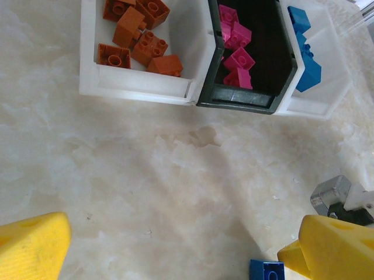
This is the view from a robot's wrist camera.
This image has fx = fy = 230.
**Question:** how far do the fingers have to go forward to get to the blue lego at (265, 271)
Answer in inches. Round it.
**Answer:** 4 inches

**Question:** Determine the axial distance between the fingertips and the white tray at (327, 87). Answer in inches. Round it.
**Answer:** 11 inches

**Question:** Shift the hand to face the blue lego at (265, 271): how much over and up or down? Answer in inches. Round it.
**Answer:** Right: 3 inches; down: 6 inches

**Question:** For alignment with the black tray at (263, 76), would you move the gripper left or right?
**Answer:** Right

**Question:** What's the z-distance of the black tray at (263, 76) from the camera? Answer in inches. Round it.
**Answer:** 13 inches

